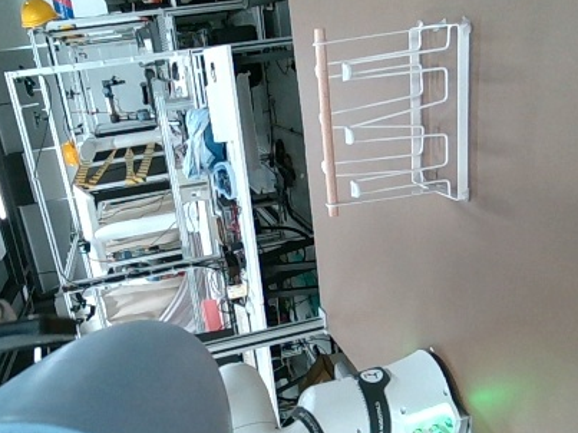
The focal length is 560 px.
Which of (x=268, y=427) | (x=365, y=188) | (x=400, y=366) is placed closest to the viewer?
(x=268, y=427)

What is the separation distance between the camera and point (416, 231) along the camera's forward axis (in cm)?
94.5

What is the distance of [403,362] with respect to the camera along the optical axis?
3.098 ft

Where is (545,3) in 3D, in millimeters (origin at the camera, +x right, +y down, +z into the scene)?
(259, -214, 588)

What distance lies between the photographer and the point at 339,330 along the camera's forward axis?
4.863 feet

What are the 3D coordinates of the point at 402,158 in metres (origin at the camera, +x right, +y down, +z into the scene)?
(0.184, -0.093, 0.923)

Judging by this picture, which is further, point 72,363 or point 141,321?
point 141,321

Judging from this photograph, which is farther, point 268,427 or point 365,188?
point 365,188

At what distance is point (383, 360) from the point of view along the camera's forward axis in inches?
46.94

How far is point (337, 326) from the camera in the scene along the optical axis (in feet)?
4.89

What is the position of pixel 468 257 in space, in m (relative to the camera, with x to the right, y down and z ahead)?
(0.255, 0.059, 0.799)

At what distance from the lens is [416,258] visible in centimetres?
96.0

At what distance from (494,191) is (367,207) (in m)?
0.44

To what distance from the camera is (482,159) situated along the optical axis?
73.1 centimetres

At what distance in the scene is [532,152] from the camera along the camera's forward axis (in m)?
0.64

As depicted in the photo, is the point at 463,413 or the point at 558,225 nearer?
the point at 558,225

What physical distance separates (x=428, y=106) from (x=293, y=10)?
703 millimetres

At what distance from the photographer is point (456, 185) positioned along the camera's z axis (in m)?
0.79

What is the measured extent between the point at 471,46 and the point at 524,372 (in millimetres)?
418

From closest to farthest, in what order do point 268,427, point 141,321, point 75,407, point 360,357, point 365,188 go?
1. point 75,407
2. point 141,321
3. point 268,427
4. point 365,188
5. point 360,357

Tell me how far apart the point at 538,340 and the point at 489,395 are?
0.549ft

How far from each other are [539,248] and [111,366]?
610mm

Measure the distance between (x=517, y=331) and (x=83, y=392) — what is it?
690 millimetres
